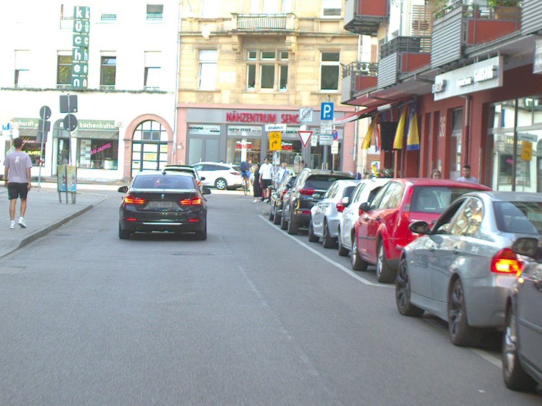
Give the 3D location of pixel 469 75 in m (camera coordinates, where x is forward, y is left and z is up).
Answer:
(36.13, -4.58, 2.92)

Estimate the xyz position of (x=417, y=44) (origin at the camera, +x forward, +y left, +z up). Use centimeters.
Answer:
(4414, -414, 447)

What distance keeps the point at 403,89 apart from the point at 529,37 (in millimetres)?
19308

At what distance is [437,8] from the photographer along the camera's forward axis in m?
44.2

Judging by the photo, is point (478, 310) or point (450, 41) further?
point (450, 41)

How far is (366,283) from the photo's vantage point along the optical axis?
21.3m

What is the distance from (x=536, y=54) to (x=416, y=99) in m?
19.5

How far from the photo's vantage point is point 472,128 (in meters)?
43.3

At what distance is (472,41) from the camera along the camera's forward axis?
3456 cm

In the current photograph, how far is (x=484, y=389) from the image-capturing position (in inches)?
440

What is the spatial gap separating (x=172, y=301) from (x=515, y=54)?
16.8 metres

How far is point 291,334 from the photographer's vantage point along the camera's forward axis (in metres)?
14.1

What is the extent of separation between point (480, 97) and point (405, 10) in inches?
594

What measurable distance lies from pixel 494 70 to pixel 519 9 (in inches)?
92.3

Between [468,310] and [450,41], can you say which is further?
[450,41]

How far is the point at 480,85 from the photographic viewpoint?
34584 millimetres

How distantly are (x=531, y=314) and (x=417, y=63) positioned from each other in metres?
33.7

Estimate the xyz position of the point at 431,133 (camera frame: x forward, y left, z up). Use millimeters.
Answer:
(49065, -5032, 2162)

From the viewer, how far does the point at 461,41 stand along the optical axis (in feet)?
118

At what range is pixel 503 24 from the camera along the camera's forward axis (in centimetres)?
3424
